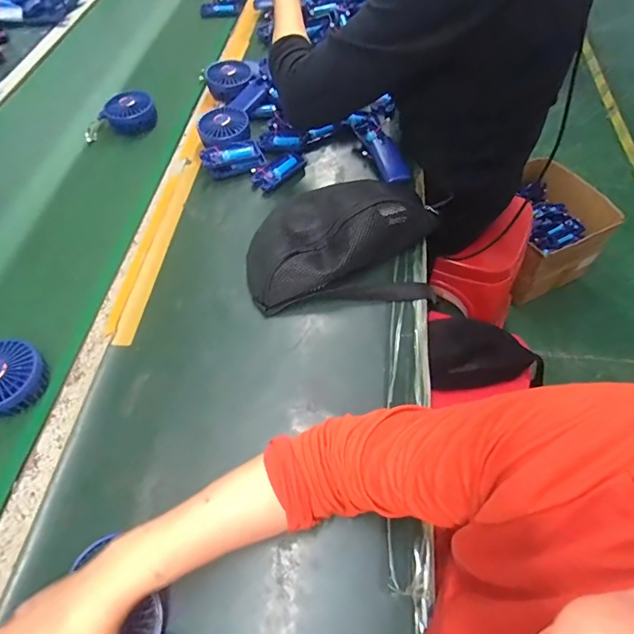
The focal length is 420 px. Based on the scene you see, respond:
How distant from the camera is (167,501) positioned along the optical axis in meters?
0.445

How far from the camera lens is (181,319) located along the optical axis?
54.7 centimetres

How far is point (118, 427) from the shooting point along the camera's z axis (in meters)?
0.476

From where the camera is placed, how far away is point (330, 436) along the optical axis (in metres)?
0.394

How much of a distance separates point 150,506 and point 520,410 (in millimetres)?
377

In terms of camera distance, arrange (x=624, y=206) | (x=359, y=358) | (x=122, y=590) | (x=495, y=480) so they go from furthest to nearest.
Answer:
(x=624, y=206), (x=359, y=358), (x=122, y=590), (x=495, y=480)

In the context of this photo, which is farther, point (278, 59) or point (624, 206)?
point (624, 206)

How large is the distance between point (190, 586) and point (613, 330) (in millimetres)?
1514

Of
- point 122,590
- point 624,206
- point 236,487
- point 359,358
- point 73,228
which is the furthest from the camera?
point 624,206

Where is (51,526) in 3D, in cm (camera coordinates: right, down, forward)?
(-26.0, 20.5, 41.2)

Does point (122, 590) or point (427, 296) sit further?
point (427, 296)

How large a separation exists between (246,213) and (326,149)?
20.2cm

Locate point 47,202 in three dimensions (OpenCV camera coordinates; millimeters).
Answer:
(-402, -172, 630)

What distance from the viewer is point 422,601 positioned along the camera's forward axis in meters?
0.394

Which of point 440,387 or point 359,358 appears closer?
point 359,358

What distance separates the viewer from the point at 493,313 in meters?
0.974

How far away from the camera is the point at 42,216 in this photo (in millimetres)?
623

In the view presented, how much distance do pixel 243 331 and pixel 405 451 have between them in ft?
0.984

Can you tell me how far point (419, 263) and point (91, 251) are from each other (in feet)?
1.585

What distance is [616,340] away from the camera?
1410mm

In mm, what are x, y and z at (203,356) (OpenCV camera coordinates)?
(-144, 50, 533)

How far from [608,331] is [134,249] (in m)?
1.485

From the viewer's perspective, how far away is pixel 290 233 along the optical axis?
55.9 centimetres
